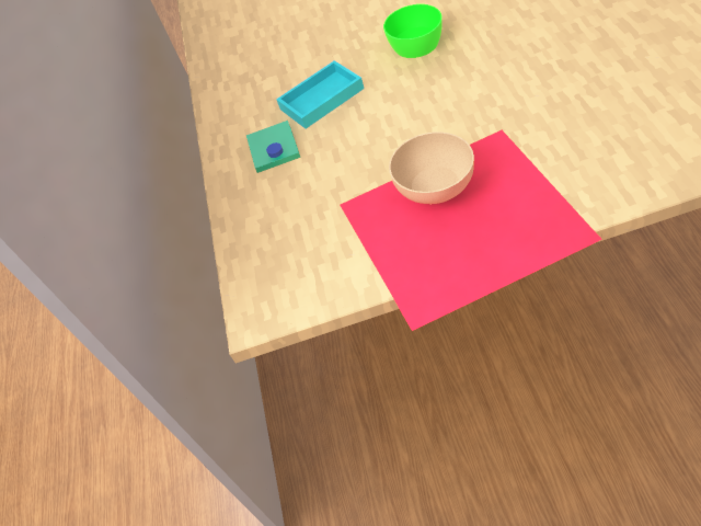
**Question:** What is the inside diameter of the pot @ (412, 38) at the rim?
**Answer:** 4.2 inches

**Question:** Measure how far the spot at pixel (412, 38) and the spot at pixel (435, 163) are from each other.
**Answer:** 11.8 inches

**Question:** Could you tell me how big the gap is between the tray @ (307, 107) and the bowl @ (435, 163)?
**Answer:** 9.1 inches

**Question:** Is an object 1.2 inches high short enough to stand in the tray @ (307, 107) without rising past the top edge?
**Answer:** no

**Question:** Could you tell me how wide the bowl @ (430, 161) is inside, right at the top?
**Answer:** 5.0 inches

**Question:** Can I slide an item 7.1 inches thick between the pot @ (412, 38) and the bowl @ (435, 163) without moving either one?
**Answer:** yes

